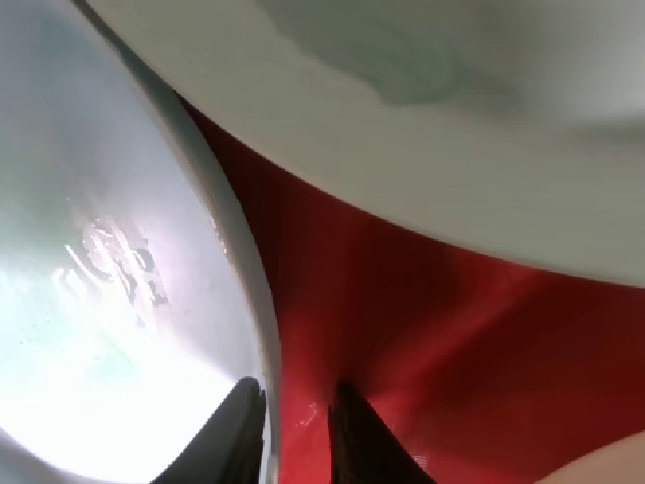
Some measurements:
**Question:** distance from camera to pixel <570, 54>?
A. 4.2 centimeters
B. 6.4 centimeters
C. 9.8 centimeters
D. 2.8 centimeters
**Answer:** B. 6.4 centimeters

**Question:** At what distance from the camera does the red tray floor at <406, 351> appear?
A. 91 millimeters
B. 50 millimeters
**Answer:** A. 91 millimeters

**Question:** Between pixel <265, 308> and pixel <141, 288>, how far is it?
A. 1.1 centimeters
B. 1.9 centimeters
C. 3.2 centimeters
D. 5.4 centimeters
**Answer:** C. 3.2 centimeters

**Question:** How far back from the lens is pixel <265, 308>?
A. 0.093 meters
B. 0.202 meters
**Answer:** A. 0.093 meters

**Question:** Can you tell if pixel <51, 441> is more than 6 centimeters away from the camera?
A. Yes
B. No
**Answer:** A. Yes

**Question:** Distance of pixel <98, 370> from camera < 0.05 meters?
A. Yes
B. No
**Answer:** B. No

